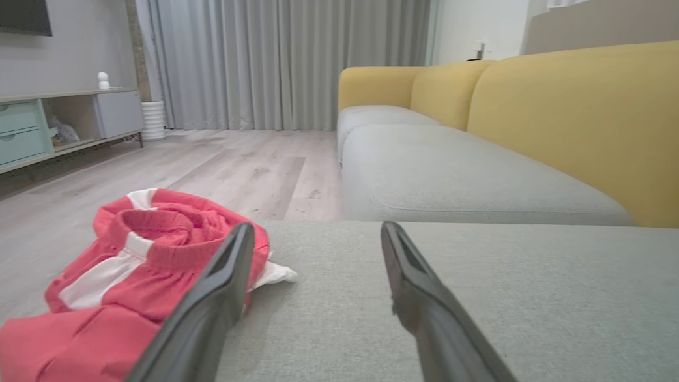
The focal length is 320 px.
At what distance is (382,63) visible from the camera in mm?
3629

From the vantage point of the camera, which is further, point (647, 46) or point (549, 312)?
point (647, 46)

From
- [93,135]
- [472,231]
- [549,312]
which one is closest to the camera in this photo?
[549,312]

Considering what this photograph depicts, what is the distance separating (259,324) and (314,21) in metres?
3.781

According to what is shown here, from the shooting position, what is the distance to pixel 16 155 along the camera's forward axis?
1.569 meters

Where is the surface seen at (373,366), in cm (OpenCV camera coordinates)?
(2.5, 12.9, 22.8)

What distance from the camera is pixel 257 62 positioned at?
3603 millimetres

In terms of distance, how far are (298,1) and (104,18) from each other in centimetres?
186.0

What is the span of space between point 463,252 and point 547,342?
0.143 m

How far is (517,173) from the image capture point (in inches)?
32.32

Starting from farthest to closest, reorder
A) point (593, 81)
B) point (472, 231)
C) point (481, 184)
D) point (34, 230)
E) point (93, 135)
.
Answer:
point (93, 135)
point (34, 230)
point (593, 81)
point (481, 184)
point (472, 231)

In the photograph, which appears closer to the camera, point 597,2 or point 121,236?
point 121,236

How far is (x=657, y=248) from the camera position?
1.345 feet

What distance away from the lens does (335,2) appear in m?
3.457

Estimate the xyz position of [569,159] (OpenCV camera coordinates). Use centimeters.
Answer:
(64.9, -8.9, 93.5)

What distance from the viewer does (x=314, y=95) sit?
3735 mm

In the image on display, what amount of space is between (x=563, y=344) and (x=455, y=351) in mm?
256

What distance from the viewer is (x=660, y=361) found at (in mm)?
234

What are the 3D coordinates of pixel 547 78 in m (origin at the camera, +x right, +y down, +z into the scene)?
(0.674, -0.365, 1.084)

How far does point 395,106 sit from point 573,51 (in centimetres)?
162.3

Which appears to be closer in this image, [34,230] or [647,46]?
[647,46]

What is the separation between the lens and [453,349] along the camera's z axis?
0.209 feet

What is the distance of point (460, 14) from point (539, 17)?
113.6cm
